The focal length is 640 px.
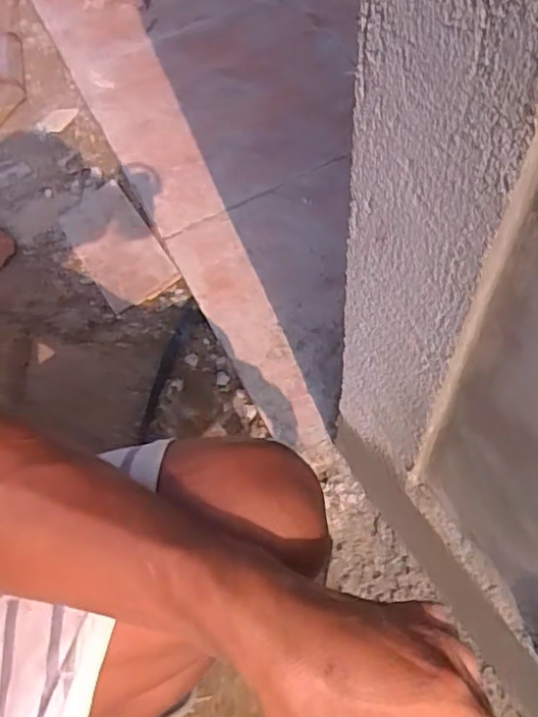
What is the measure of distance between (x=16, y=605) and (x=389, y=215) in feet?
0.91

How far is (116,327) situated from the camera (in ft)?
2.64

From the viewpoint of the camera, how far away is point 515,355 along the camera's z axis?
30.9cm

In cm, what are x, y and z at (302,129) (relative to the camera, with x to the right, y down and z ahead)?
(4.8, -32.4, 88.0)

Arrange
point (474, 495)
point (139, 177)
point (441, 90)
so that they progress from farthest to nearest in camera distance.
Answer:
point (139, 177), point (474, 495), point (441, 90)

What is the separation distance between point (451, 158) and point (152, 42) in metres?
0.88

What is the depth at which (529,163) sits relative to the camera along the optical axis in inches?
8.48

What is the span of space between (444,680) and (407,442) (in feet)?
0.72

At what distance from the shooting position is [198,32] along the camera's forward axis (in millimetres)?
981

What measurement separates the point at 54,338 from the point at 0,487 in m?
0.52

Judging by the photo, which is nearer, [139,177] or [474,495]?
[474,495]

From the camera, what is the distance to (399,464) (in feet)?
1.69

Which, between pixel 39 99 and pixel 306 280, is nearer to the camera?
pixel 306 280

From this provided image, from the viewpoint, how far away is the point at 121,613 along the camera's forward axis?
0.30 metres

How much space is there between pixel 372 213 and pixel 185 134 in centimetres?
64.0

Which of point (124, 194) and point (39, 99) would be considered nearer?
point (124, 194)

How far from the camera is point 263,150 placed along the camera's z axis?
0.87 meters

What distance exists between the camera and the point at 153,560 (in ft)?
0.93

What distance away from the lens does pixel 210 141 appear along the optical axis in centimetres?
88.3

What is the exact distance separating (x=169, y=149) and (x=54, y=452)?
66.8 cm

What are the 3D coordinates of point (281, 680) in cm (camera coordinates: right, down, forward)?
(0.6, 12.7, 26.1)

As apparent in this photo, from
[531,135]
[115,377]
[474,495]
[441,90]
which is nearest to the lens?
[531,135]

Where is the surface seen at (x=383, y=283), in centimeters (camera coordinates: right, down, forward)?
(6.6, -4.4, 35.8)
